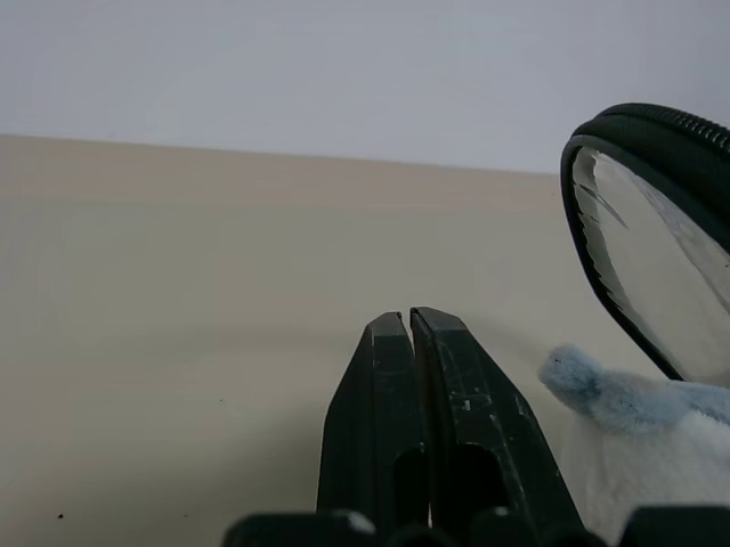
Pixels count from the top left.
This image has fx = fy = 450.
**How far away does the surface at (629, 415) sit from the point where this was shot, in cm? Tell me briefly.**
The surface at (629, 415) is at a depth of 10.1 cm.

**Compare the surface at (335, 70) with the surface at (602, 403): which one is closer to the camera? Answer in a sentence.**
In this photo, of the surface at (335, 70) and the surface at (602, 403), the one closer to the camera is the surface at (602, 403).

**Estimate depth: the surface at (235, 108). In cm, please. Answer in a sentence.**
Looking through the camera, the surface at (235, 108) is about 43.9 cm away.

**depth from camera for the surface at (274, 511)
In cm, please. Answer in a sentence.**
The surface at (274, 511) lies at roughly 13.3 cm from the camera.

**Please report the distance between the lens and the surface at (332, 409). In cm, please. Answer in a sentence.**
Looking through the camera, the surface at (332, 409) is about 7.0 cm away.

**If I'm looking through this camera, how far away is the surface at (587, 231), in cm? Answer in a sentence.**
The estimated depth of the surface at (587, 231) from the camera is 14.3 cm.

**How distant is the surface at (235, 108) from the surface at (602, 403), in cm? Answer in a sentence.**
Going straight from the surface at (602, 403) to the surface at (235, 108) covers 42.6 cm.

